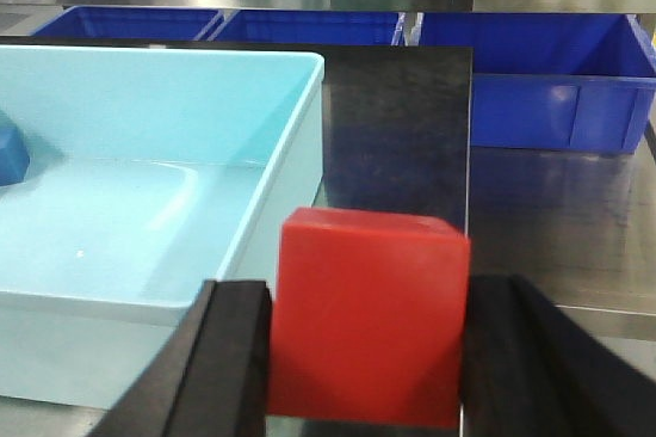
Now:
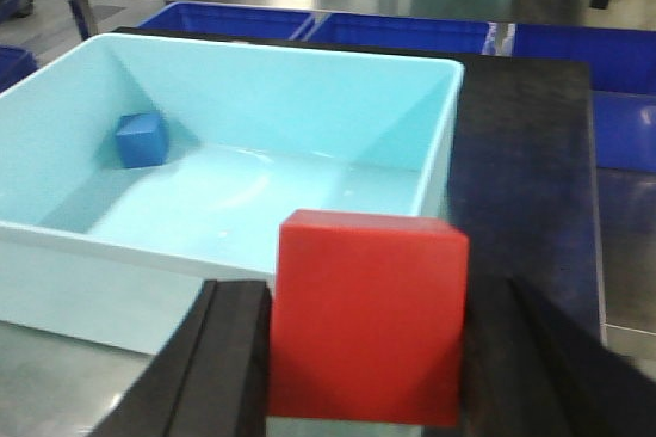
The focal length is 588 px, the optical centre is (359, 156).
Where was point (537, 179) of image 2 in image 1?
[415, 168]
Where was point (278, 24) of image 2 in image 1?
[184, 23]
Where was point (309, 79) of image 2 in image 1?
[171, 80]
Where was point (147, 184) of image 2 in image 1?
[1, 207]
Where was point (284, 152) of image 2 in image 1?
[157, 158]
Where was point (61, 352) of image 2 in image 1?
out of view
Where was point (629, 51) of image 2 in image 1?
[532, 34]
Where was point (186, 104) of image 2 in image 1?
[45, 115]
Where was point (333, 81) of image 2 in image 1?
[196, 81]
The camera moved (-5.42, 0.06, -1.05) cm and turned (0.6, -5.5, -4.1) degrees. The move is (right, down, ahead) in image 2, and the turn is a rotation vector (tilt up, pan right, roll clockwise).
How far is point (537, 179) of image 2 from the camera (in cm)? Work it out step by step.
In image 1: (415, 168)
Lens distortion: small
Corrected for the turn = (415, 168) rotated by (-0.6, 5.5, 4.1) degrees = (471, 180)
Disparity in x = 471 - 537 = -66 px
Pixels from centre = 471 - 359 = 112 px
Depth = (focal length × move right - pixels from centre × move ahead) / disparity = (588 × (-5.42) - 112 × (-1.05)) / (-66) = (-3186.96 - (-117.6)) / (-66) = -3069.36 / (-66) = 46.5 cm
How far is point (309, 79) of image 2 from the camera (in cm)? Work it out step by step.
In image 1: (171, 80)
Lens distortion: small
Corrected for the turn = (171, 80) rotated by (-0.6, 5.5, 4.1) degrees = (237, 77)
Disparity in x = 237 - 309 = -72 px
Pixels from centre = 237 - 359 = -122 px
Depth = (focal length × move right - pixels from centre × move ahead) / disparity = (588 × (-5.42) - (-122) × (-1.05)) / (-72) = (-3186.96 - 128.1) / (-72) = -3315.06 / (-72) = 46.0 cm
